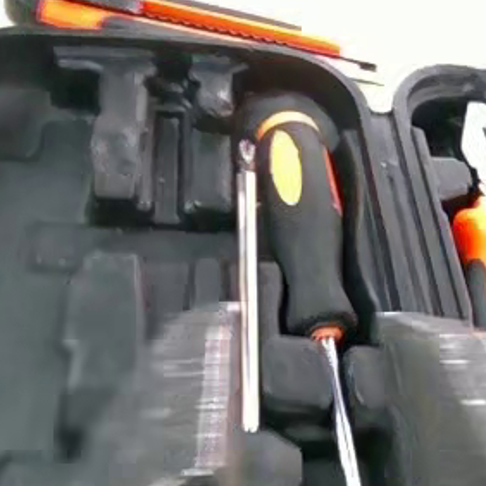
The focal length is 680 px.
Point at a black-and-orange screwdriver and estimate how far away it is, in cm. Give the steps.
Location: (302, 207)
Endpoints: (288, 329), (356, 318)
Span in the image = √((356 − 288)² + (329 − 318)²) = 69 px
True span ≈ 1.9 cm
Depth = focal length × true span ÷ span in the image = 680 × 1.9 ÷ 69 = 18.7 cm
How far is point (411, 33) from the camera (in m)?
0.317
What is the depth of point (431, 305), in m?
0.189
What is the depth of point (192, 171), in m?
0.218
